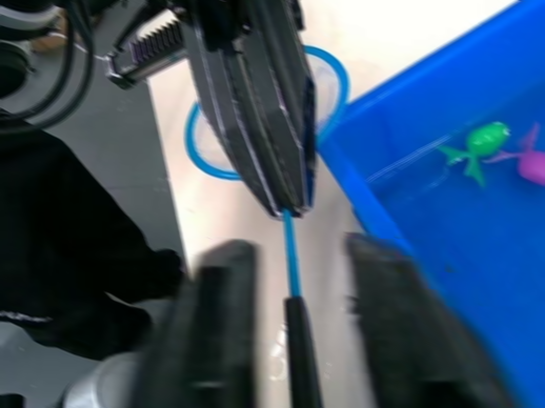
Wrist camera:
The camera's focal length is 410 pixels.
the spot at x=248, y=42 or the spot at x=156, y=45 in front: spot at x=248, y=42
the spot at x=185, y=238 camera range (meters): 0.34
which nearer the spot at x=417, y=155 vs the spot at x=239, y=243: spot at x=239, y=243
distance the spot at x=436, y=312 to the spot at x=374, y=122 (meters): 0.18
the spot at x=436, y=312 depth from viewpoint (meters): 0.07
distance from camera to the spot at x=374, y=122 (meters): 0.23
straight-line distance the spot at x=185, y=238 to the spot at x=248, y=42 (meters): 0.23
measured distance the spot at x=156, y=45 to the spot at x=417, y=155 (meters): 0.16
